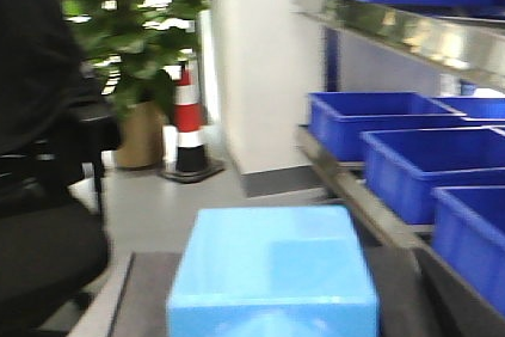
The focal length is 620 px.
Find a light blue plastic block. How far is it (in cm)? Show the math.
Location: (273, 301)
Edges: (168, 322), (377, 322)
Apparent size = 377 - 168 = 209 px
Actual size ≈ 2.9 cm
Depth = focal length * actual size / apparent size = 620 * 2.9 / 209 = 8.6 cm
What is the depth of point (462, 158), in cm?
185.6
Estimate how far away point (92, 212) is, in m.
1.478
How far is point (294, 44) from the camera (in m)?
2.314
